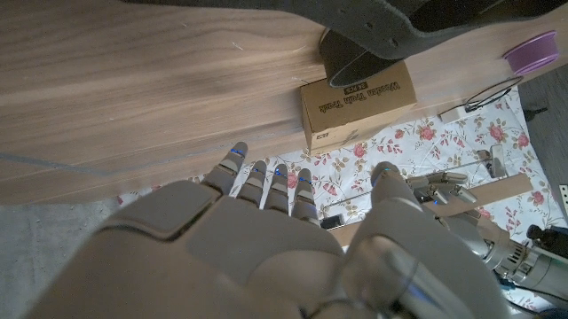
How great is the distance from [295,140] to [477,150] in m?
0.81

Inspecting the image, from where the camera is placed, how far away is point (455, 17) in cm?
15.8

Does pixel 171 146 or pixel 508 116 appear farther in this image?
pixel 508 116

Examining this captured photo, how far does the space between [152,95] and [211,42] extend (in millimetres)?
94

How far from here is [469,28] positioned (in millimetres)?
160

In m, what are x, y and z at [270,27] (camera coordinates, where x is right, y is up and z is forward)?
(-0.014, 0.107, 0.164)

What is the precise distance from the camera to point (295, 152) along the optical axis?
729mm

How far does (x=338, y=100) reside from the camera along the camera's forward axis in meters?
0.26

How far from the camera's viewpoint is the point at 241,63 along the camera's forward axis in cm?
19.6

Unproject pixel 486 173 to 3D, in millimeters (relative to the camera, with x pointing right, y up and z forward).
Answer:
(815, -25, 806)

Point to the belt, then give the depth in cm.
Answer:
[373,35], 15.4 cm

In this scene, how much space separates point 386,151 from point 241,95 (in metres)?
0.68

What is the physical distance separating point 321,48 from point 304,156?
0.54m

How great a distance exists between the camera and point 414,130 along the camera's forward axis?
2.622ft

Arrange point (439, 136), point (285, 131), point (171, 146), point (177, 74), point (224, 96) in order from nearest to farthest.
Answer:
1. point (177, 74)
2. point (224, 96)
3. point (171, 146)
4. point (285, 131)
5. point (439, 136)

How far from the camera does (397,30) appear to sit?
0.483 ft

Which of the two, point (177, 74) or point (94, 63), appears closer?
point (94, 63)

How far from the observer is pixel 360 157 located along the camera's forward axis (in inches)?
29.74
